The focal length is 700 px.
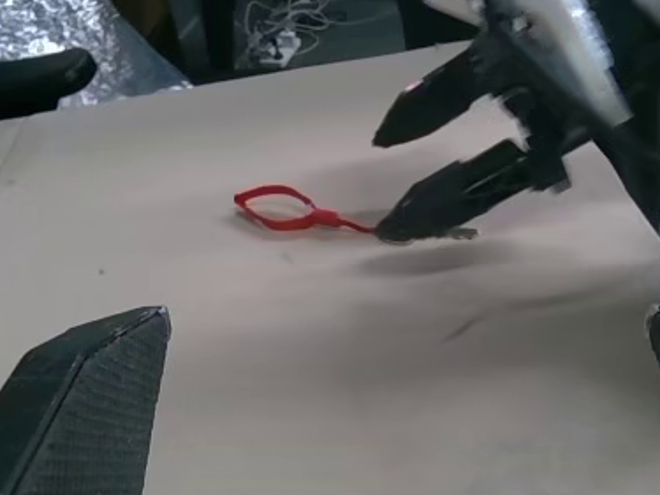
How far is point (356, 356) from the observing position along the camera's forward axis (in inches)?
12.64

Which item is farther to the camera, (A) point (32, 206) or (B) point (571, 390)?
(A) point (32, 206)

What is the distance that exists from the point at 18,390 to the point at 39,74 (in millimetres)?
899

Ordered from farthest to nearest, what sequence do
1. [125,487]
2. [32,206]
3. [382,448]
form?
[32,206] > [382,448] > [125,487]

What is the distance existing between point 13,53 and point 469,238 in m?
0.986

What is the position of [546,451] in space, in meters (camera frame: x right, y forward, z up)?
(0.084, 0.265, -0.080)

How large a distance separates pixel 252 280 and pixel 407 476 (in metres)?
0.152

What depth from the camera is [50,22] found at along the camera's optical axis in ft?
3.785

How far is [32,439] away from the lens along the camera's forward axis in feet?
0.210

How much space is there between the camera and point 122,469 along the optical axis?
3.21 inches

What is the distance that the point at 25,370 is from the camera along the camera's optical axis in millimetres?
75

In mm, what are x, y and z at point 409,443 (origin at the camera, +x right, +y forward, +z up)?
(32, 278, -80)

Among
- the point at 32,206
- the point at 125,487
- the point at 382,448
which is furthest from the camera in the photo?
the point at 32,206

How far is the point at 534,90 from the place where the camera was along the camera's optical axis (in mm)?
291

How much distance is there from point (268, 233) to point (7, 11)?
0.931 m

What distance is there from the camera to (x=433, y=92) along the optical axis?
1.151 feet

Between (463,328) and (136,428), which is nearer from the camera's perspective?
(136,428)

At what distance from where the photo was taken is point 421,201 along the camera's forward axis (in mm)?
335

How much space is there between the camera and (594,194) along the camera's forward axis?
38.8 cm

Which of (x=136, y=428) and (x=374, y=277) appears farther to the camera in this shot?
(x=374, y=277)

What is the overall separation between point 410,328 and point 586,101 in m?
0.127

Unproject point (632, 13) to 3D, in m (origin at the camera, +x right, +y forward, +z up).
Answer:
(0.128, 0.297, 0.099)

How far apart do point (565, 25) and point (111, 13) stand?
1080mm
